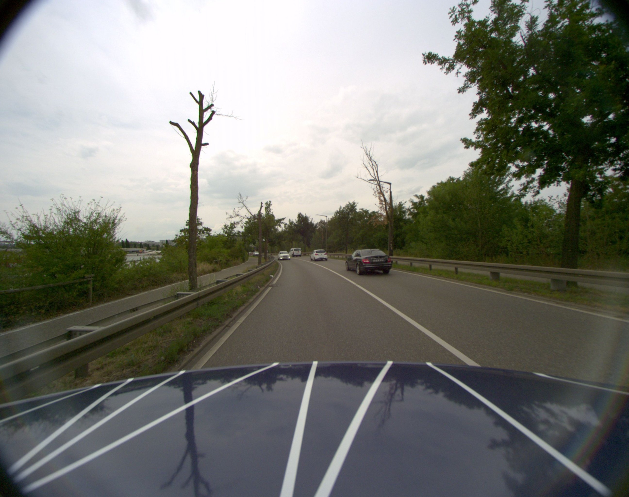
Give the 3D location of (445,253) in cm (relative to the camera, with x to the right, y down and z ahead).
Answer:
(1058, 22, 1798)

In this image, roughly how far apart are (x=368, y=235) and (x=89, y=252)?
171ft

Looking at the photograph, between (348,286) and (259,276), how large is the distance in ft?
14.6

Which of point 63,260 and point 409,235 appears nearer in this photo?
point 63,260

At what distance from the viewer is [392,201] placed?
60.5ft

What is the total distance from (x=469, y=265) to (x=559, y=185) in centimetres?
1104

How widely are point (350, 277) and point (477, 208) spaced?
35.9ft

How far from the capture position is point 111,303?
259 inches

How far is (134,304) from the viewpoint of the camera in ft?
22.0

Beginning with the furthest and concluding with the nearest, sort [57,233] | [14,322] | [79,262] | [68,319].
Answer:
[79,262] > [57,233] > [68,319] > [14,322]

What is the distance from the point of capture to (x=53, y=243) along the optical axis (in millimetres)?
5805

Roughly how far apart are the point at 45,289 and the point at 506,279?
12.5 m

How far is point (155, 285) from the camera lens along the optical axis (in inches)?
350

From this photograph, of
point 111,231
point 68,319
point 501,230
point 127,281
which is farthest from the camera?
point 501,230

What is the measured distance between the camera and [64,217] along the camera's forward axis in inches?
231

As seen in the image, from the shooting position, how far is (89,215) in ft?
20.8

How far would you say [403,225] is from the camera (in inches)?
1511

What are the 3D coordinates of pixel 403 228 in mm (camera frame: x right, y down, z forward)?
(15132, -3924, 38104)

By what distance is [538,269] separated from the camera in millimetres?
12988

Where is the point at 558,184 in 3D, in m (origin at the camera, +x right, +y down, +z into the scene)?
(7.13, -1.94, 6.48)

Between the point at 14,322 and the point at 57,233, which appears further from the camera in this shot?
the point at 57,233

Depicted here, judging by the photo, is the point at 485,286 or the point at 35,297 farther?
the point at 485,286

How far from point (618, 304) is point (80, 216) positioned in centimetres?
1443
